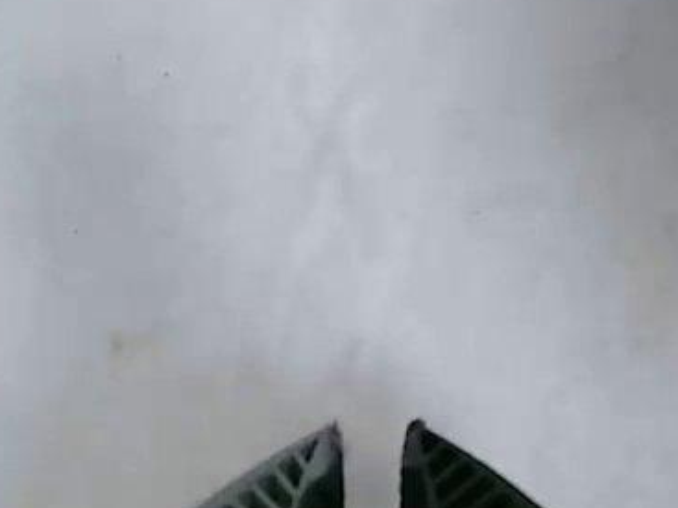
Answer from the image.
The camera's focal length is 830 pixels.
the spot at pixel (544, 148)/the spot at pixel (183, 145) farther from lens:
The spot at pixel (183, 145)
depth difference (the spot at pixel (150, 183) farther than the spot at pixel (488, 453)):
4 cm
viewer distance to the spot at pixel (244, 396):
17 cm
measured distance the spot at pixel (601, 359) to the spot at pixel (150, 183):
10 cm
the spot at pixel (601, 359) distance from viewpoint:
15 cm
